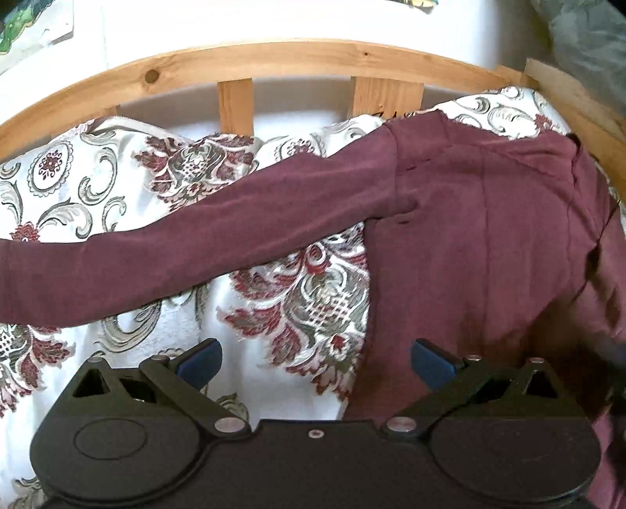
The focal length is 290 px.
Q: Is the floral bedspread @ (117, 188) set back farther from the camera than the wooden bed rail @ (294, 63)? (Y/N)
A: N
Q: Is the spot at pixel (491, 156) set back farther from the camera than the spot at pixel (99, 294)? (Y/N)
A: Y
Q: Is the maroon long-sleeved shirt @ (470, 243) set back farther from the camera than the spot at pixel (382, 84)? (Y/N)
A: N
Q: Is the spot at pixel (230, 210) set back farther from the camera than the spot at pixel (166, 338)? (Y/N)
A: Y
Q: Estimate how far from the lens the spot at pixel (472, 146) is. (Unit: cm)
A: 28.1
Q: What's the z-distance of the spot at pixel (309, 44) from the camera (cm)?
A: 30.3
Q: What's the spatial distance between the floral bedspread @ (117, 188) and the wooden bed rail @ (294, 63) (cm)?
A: 27.0
